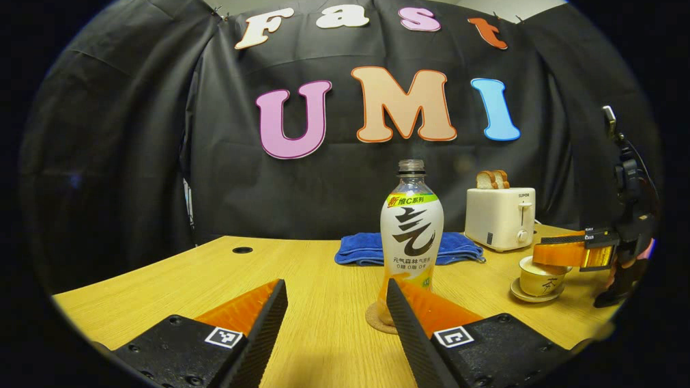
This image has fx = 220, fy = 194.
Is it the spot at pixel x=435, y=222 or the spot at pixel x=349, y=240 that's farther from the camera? the spot at pixel x=349, y=240
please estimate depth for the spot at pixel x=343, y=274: about 38.9cm
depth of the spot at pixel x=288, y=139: about 77.8cm
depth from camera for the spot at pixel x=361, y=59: about 71.0cm
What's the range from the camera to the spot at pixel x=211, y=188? about 73.9cm
